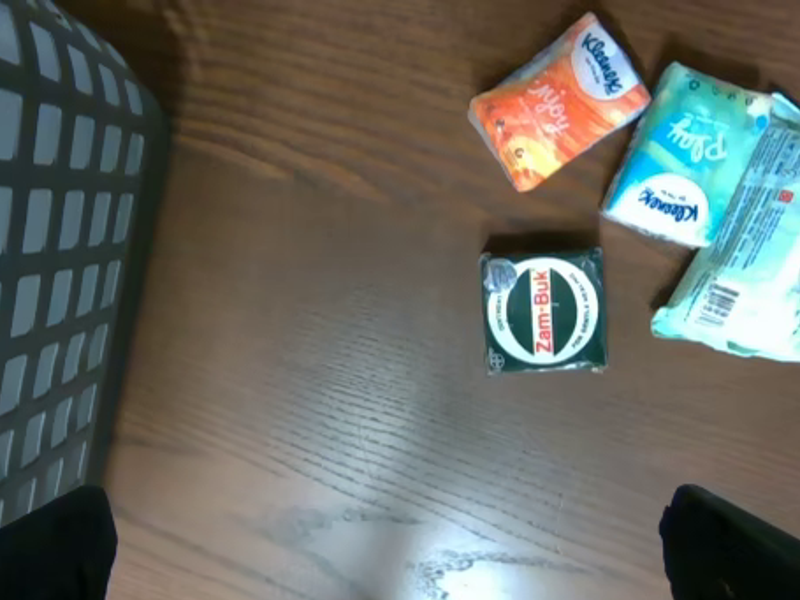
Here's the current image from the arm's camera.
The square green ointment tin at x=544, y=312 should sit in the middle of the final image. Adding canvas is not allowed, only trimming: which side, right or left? Left.
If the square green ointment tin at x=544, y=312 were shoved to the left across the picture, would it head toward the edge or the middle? The middle.
